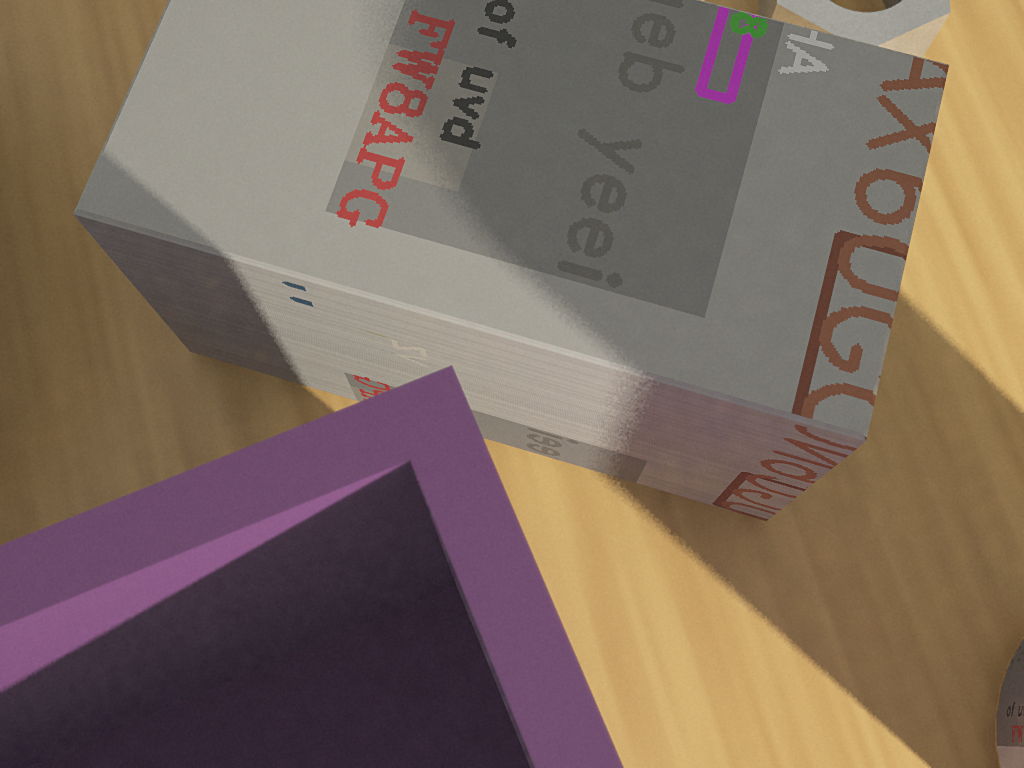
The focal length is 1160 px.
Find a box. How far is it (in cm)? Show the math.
Position in the image: (536, 219)
Edges: (123, 102), (896, 302)
Apparent size = sqrt((896 - 123)**2 + (302 - 102)**2) = 798 px
Real size ~ 12.9 cm
Distance = focal length * real size / apparent size = 1160 * 12.9 / 798 = 18.8 cm
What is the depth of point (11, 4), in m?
0.281
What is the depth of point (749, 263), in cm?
18.4
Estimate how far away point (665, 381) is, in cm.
17.9
